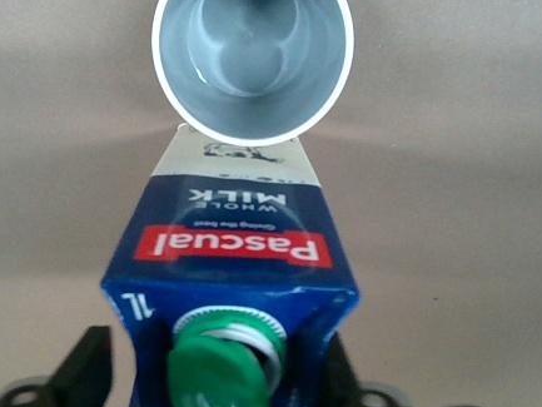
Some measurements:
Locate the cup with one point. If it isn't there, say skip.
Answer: [252, 35]
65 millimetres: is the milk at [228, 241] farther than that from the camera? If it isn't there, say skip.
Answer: yes
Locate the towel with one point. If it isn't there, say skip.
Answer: skip
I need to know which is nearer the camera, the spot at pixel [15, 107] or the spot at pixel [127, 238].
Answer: spot at pixel [127, 238]
